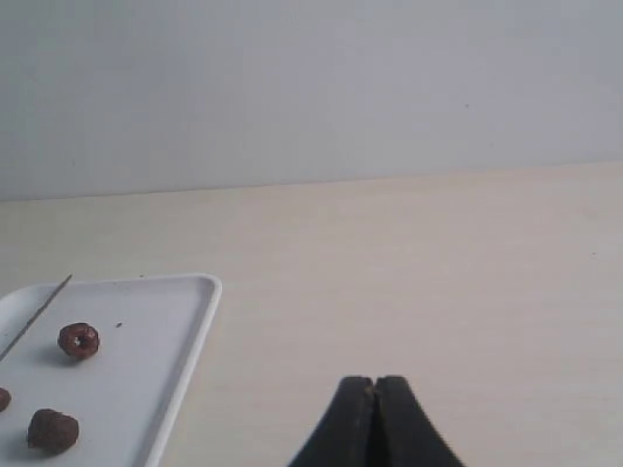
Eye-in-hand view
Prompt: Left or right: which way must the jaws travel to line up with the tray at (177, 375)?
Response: Left

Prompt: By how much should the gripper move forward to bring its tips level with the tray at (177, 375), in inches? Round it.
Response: Around 10 in

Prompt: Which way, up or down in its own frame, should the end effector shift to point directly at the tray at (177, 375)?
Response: Down

